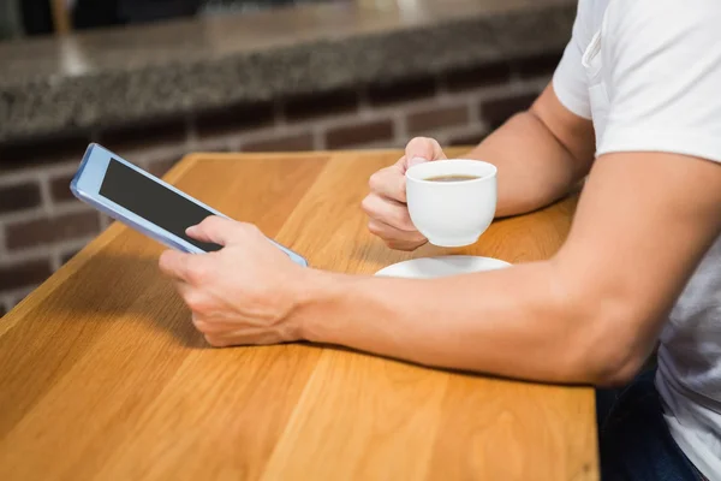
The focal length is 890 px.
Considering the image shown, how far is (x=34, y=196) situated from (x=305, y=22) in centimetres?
77

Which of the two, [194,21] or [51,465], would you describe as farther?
[194,21]

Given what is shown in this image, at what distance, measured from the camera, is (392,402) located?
0.69 meters

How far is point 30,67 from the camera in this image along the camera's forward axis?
1752mm

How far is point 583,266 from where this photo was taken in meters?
0.69

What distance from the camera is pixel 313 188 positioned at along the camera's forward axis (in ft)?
3.89

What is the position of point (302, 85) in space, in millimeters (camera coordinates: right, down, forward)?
(-122, -322, 1857)

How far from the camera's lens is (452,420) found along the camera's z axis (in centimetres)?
66

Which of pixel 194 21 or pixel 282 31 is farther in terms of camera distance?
pixel 194 21

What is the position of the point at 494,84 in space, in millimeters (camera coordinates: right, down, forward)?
(335, -389, 2229)

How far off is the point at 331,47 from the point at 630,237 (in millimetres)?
1273

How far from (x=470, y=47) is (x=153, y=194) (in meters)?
1.30

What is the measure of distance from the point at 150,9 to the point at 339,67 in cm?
125

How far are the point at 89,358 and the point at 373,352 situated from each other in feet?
0.82

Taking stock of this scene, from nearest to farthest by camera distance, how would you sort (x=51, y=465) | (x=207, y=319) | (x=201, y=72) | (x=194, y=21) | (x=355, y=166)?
1. (x=51, y=465)
2. (x=207, y=319)
3. (x=355, y=166)
4. (x=201, y=72)
5. (x=194, y=21)

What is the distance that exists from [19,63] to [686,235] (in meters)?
1.54

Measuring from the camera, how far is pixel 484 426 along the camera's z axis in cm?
65

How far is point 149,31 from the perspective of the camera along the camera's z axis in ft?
7.40

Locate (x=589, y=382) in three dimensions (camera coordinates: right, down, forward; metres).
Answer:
(0.18, 0.11, 0.71)

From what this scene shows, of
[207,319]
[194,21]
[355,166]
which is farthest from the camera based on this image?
[194,21]

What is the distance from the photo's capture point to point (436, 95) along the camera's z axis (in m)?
2.17

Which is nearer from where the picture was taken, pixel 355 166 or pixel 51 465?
pixel 51 465

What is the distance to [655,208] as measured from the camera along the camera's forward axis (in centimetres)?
67
